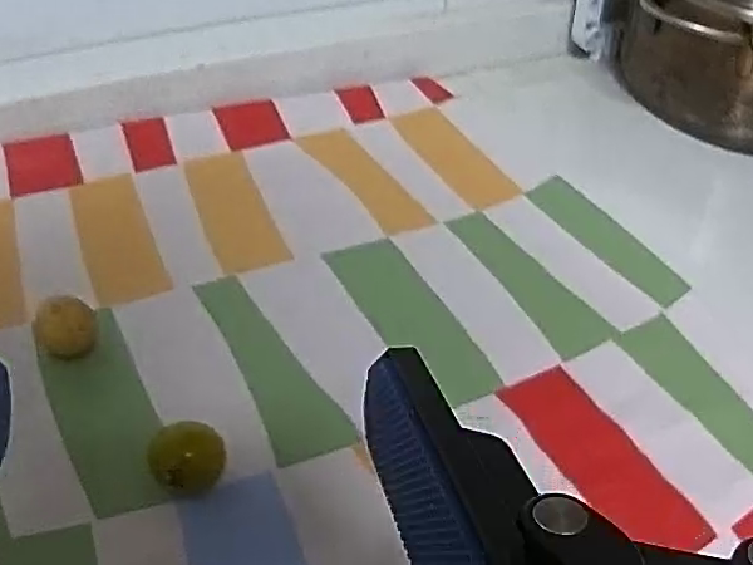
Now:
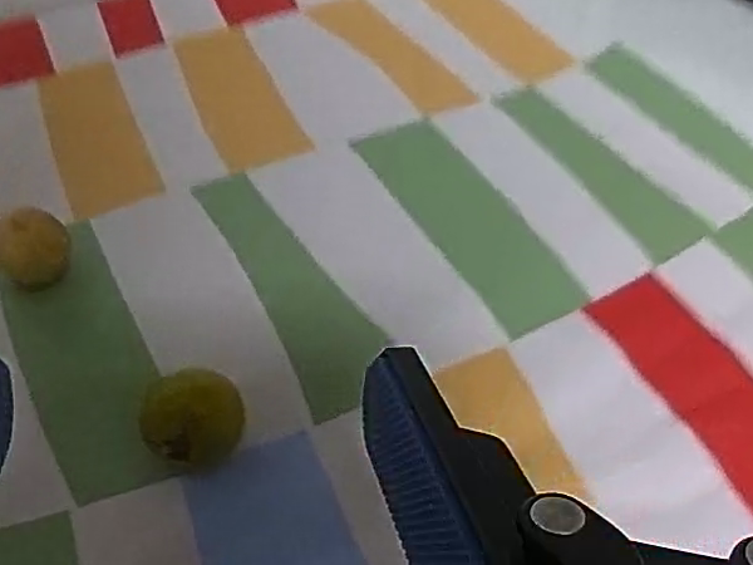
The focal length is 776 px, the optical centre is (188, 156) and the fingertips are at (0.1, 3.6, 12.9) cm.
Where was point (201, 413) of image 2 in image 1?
[193, 454]
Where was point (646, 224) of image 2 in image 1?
[562, 327]
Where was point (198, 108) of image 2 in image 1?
[201, 219]
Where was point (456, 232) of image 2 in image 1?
[401, 330]
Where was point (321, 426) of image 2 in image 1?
[284, 469]
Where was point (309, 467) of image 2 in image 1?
[273, 499]
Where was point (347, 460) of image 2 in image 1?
[302, 495]
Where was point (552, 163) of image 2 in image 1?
[489, 276]
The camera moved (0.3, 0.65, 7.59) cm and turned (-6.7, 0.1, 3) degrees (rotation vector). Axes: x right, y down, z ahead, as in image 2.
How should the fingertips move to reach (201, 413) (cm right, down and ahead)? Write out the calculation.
Match in image 1: (193, 454)
Lens distortion: too large to triangulate
Depth by eye ≈ 19.3 cm
Right of the camera ≈ 0.3 cm
Down from the camera ≈ 6.6 cm
Offset = (right, down, depth) - fingertips = (0.3, 6.6, 19.3) - (0.1, 3.6, 12.9) = (0.2, 3.0, 6.4) cm
Is that point where the fingertips would close? no
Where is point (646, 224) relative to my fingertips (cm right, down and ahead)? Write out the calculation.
Match in image 1: (562, 327)
Lens distortion: too large to triangulate
Depth by eye ≈ 25.5 cm
Right of the camera ≈ 17.3 cm
Down from the camera ≈ 2.5 cm
Offset = (right, down, depth) - fingertips = (17.3, 2.5, 25.5) - (0.1, 3.6, 12.9) = (17.2, -1.1, 12.6) cm
Is that point where the fingertips would close? no
